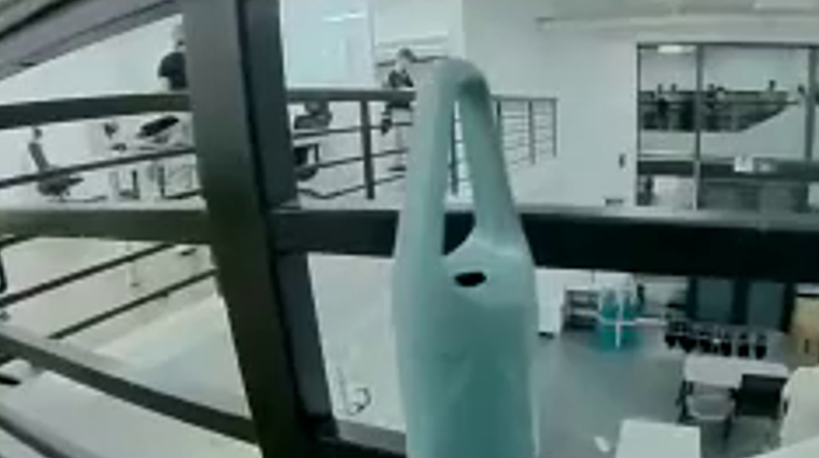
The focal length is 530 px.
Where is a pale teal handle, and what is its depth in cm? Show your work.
Location: (467, 316)
Opposite edges: (400, 384), (530, 384)
Span in pixels = 530 − 400 = 130 px
True span ≈ 2.2 cm
Depth = focal length × true span / span in pixels = 530 × 2.2 / 130 = 9.0 cm
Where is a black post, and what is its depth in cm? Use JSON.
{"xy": [232, 33], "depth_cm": 30.2}
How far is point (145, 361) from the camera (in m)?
1.68
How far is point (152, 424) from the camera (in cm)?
167.3
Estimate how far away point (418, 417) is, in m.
0.09
